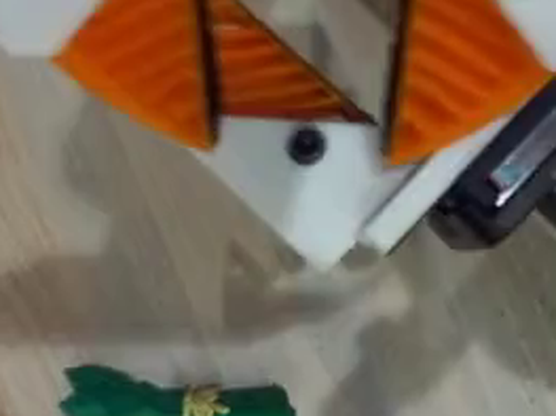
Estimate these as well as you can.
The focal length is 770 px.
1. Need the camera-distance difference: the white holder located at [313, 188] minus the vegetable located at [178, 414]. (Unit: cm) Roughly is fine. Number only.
-14
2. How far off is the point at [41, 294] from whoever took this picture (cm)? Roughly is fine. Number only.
36
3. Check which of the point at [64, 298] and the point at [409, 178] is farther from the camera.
point at [64, 298]
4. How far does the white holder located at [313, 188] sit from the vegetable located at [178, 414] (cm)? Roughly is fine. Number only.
17
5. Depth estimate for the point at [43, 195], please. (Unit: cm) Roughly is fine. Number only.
37
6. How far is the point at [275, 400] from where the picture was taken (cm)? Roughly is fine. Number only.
34
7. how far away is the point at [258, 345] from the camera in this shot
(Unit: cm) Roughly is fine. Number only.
37
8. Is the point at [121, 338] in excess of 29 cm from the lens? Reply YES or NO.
YES.
